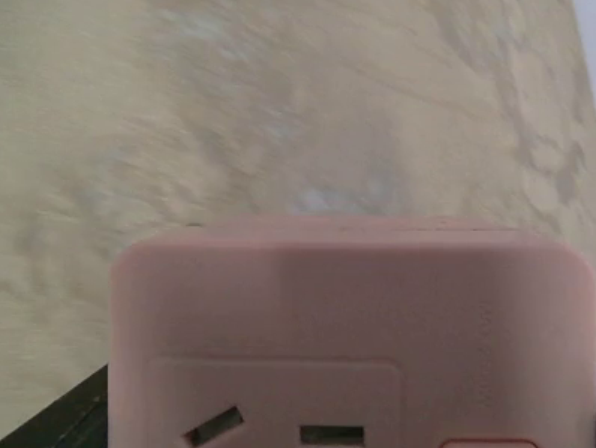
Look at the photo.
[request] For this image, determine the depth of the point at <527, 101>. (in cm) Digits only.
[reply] 32.1
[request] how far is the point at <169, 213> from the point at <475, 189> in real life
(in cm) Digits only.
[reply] 16.4
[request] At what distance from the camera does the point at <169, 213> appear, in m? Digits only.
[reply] 0.185
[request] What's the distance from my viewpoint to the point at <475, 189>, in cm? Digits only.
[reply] 28.7
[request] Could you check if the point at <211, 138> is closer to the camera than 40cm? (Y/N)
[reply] Y.
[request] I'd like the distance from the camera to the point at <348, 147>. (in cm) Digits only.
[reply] 23.3
